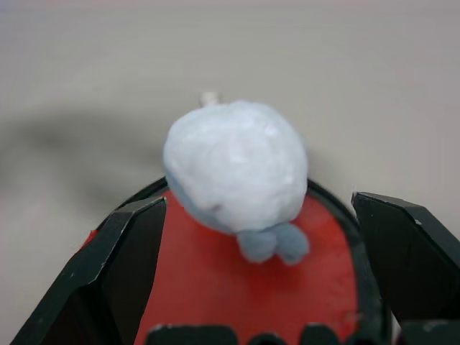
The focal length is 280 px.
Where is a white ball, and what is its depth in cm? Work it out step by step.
Position in the image: (235, 156)
Edge pixels: (174, 176), (306, 156)
Span in pixels = √((306 - 174)² + (176 - 156)²) = 134 px
Actual span ≈ 6.7 cm
Depth = focal length × actual span / span in pixels = 280 × 6.7 / 134 = 14.0 cm
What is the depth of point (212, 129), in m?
0.139
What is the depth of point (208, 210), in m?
0.135
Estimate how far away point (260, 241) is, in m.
0.134
